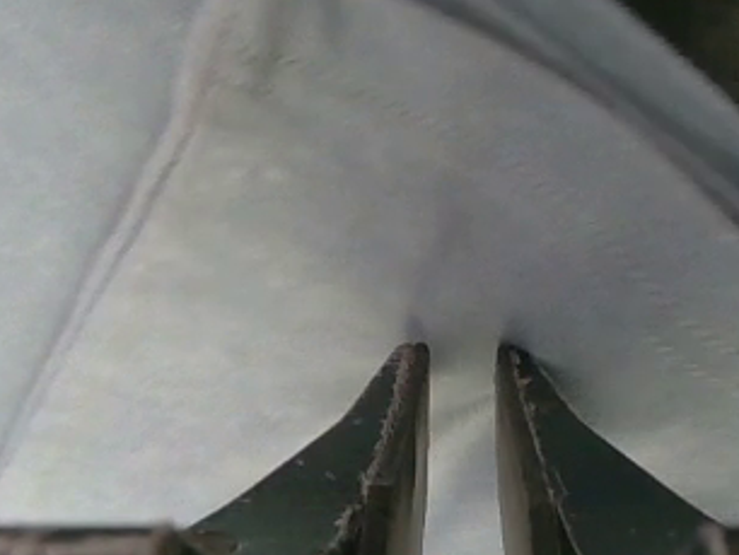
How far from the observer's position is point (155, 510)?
0.707 feet

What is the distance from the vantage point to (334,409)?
178mm

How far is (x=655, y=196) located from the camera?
0.418ft

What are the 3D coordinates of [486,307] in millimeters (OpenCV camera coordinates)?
(19, 5, 151)

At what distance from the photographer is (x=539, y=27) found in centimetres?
12.1

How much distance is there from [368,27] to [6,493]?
6.26 inches

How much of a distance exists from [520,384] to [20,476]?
0.147 meters

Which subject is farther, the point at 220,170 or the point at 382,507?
the point at 220,170

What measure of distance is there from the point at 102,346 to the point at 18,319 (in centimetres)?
2.0

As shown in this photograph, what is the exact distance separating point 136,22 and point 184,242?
1.51 inches

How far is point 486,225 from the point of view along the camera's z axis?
14.2cm

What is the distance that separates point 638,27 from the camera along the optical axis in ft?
0.382

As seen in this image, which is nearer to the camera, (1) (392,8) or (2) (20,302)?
(1) (392,8)

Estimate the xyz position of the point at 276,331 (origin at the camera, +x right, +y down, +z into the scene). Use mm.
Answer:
(-16, 10, 171)

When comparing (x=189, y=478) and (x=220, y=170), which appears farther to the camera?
(x=189, y=478)

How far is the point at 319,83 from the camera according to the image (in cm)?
13.8

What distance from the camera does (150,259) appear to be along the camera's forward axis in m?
0.171
